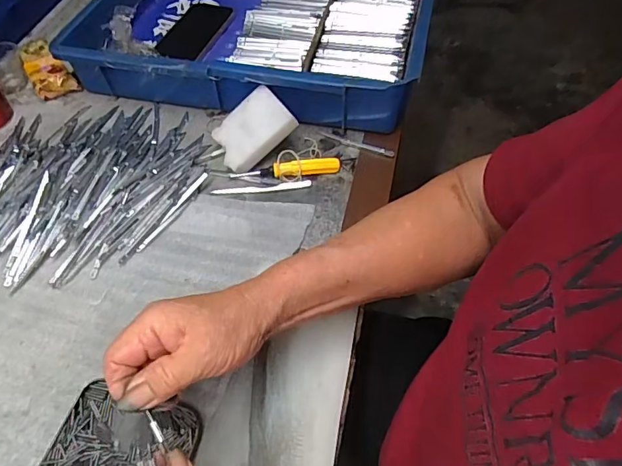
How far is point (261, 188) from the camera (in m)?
0.509
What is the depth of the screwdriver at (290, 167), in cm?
51.3
